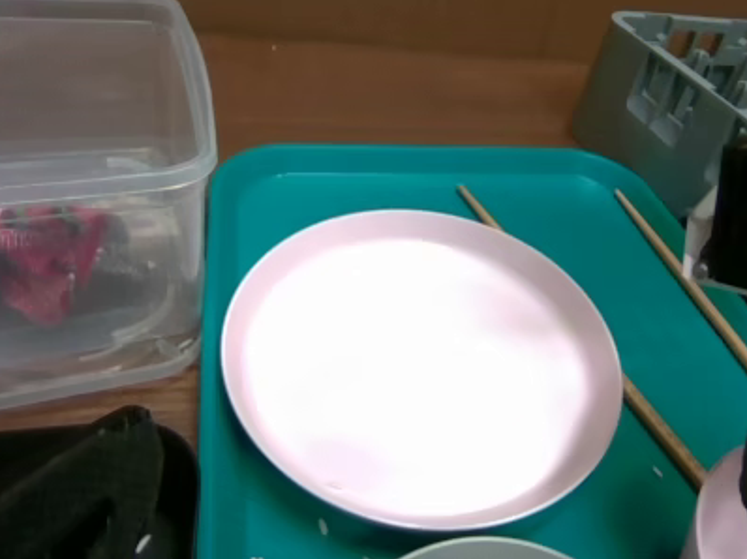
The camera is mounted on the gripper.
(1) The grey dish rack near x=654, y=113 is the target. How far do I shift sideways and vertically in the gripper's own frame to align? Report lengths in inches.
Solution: Right 5.7 in, down 2.0 in
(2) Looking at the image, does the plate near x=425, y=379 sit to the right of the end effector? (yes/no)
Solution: No
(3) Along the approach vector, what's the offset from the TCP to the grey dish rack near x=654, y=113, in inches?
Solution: 14.3 in
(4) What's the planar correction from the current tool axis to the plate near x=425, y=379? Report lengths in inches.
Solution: Left 0.5 in, down 4.7 in
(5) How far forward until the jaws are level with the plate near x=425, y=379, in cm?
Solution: 15.4 cm
